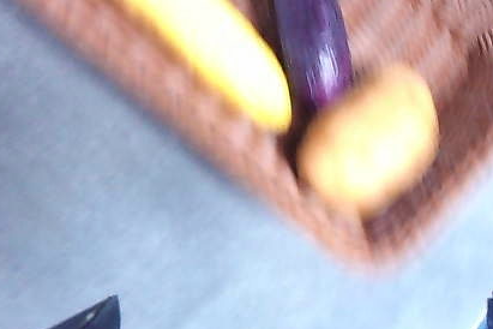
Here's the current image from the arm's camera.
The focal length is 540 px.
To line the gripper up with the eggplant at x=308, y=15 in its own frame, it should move 0.002 m right and 0.063 m up.
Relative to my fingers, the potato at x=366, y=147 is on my right.
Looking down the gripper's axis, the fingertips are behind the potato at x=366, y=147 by 0.187 m.
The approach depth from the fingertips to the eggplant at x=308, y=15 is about 0.227 m.
